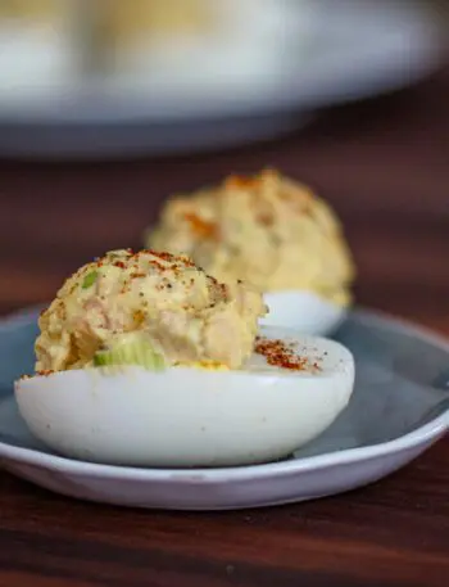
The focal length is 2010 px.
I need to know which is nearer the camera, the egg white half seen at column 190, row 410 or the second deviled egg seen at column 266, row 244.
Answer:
The egg white half
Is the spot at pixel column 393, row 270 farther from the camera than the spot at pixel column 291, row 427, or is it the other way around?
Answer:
The spot at pixel column 393, row 270
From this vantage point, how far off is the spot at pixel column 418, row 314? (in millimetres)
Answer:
Approx. 465 mm
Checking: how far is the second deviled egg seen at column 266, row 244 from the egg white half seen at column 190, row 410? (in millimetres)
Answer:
Approx. 96 mm
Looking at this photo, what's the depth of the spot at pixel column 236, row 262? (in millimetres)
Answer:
Approx. 411 mm
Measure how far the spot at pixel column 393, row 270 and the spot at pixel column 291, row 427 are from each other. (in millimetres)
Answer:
Approx. 175 mm
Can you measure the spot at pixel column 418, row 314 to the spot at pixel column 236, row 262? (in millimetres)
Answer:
Approx. 70 mm
